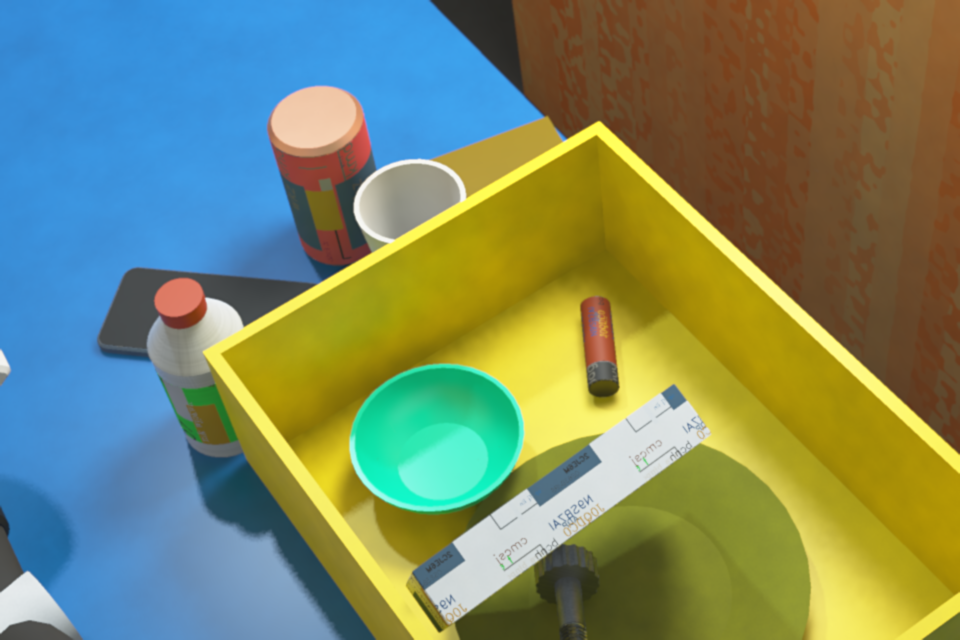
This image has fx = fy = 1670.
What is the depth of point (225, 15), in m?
1.389
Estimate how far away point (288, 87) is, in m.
1.328
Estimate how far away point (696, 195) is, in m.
1.843
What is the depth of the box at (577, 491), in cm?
92.9
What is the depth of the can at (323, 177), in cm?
113.7
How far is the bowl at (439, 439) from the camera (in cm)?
106.2
